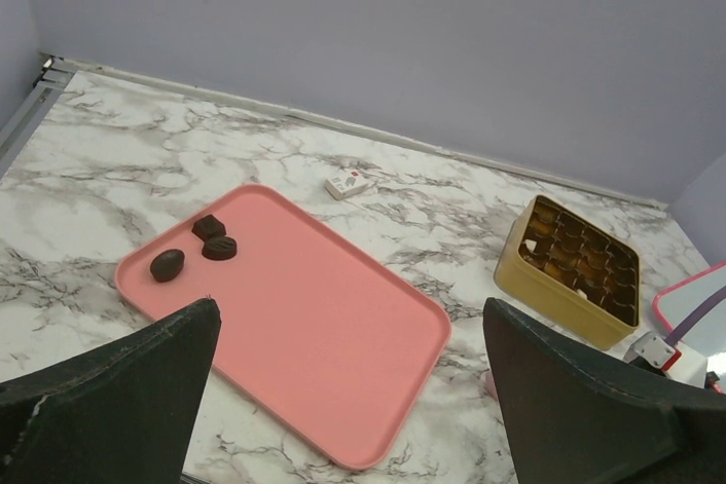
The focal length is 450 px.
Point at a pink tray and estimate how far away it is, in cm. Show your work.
Pixel: (335, 336)
Opposite edges: (175, 226), (413, 403)
Size in the image = √((413 - 175)² + (403 - 226)²) = 297 px
Actual size ≈ 31.0 cm
Distance = focal length × actual size / size in the image = 450 × 31.0 / 297 = 47.0 cm
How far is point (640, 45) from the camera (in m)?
0.697
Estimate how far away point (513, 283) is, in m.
0.585
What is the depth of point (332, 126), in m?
0.719
